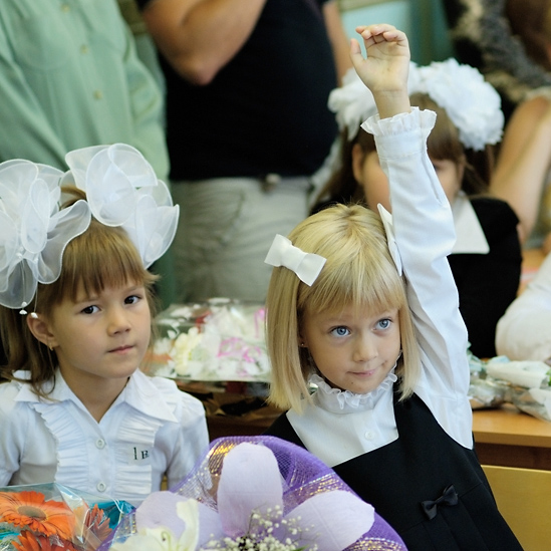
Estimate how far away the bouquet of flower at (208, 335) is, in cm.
377.3
